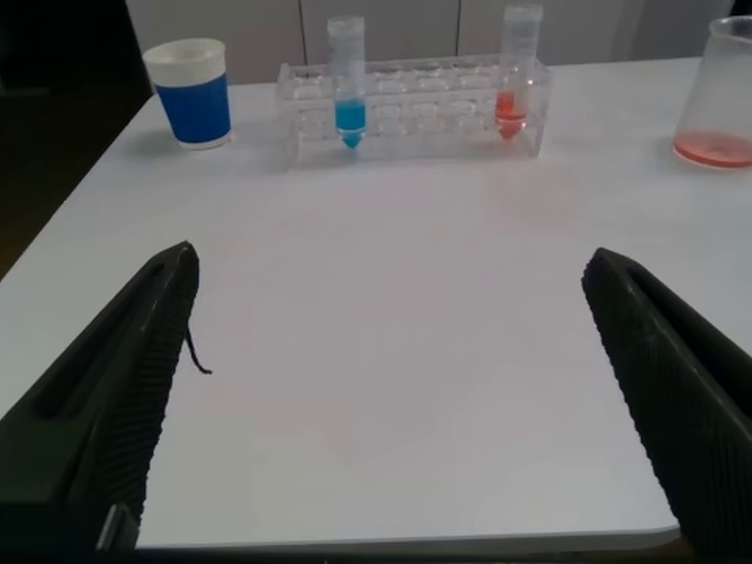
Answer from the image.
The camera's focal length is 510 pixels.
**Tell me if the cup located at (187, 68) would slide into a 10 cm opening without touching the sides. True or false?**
true

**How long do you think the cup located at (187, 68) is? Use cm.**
10.7

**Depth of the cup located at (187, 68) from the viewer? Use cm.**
46.1

